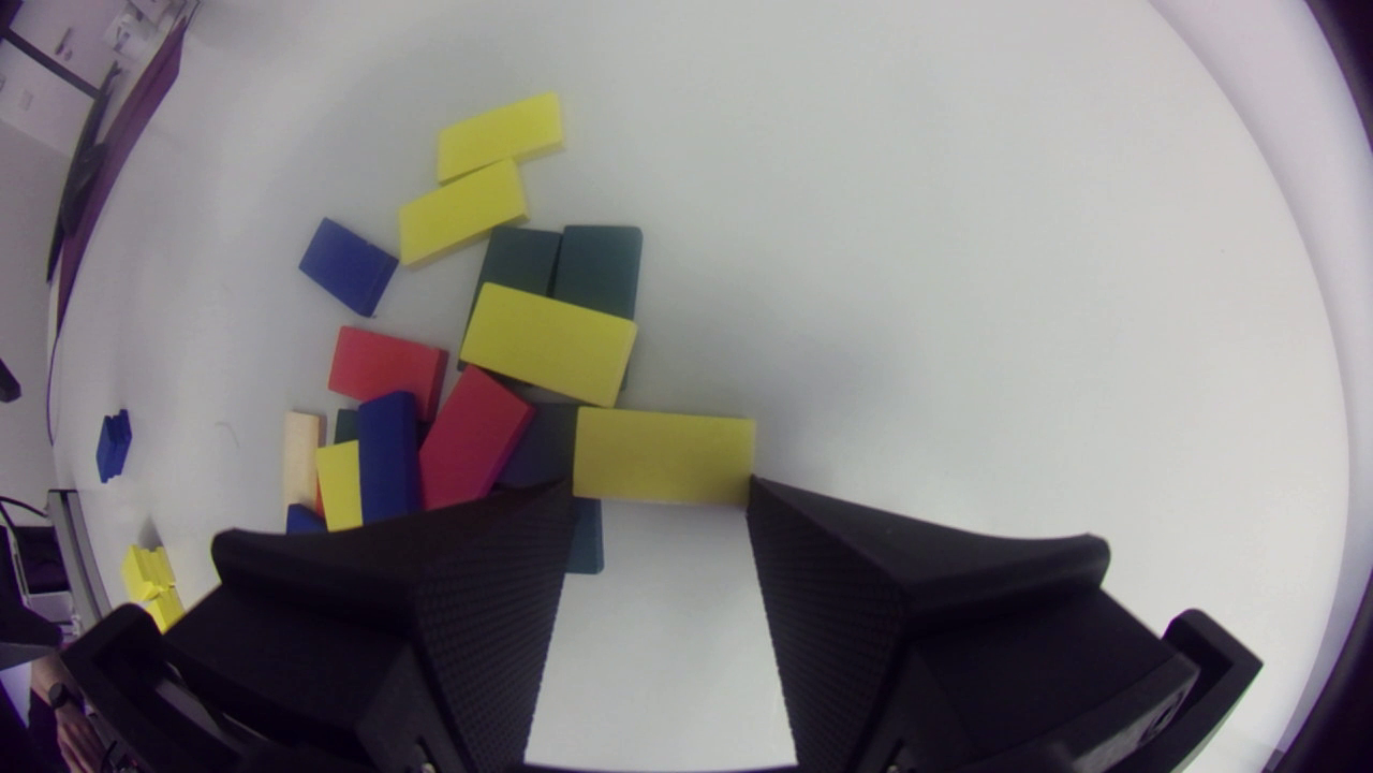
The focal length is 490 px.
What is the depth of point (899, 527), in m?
0.079
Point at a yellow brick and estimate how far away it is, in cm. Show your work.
Pixel: (541, 339)
Endpoints: (535, 385), (559, 302)
Span in pixels = √((559 - 535)² + (385 - 302)²) = 86 px
True span ≈ 2.1 cm
Depth = focal length · true span / span in pixels = 490 · 2.1 / 86 = 12.0 cm
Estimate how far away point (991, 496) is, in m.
0.109
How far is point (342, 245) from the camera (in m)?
0.134
